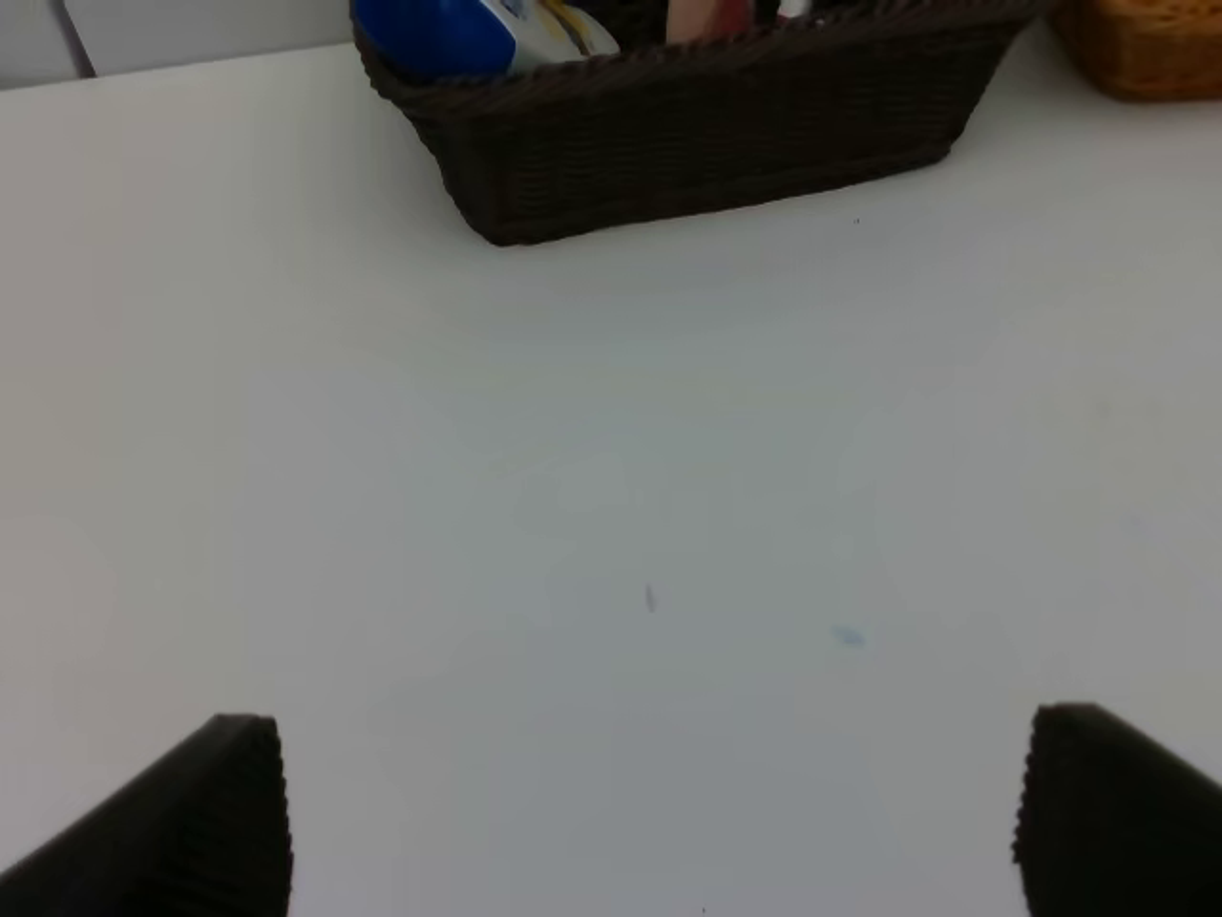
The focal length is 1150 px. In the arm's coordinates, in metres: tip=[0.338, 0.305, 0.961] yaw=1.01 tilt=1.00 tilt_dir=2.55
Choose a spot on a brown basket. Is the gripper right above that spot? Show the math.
Brown basket: at (842, 96)
Spot straight below the gripper: below the picture
Gap right in the picture ~ 0.102 m
Gap up in the picture ~ 0.363 m
Picture right, in the arm's axes = (cos(yaw), sin(yaw)) = (cos(1.01), sin(1.01)) = (0.532, 0.847)
Picture up, in the arm's axes = (-sin(yaw), cos(yaw)) = (-0.847, 0.532)
Move = gap right * picture right + gap up * picture up = 0.102 * (0.532, 0.847) + 0.363 * (-0.847, 0.532) = (-0.253, 0.280) m
Target = tip + move = (0.338, 0.305) + (-0.253, 0.280) = (0.085, 0.585) m
Length of the move = sqrt((-0.253)**2 + 0.280**2) = 0.377 m
Lined up (within 0.02 m)? 0.377 >= 0.02, so no
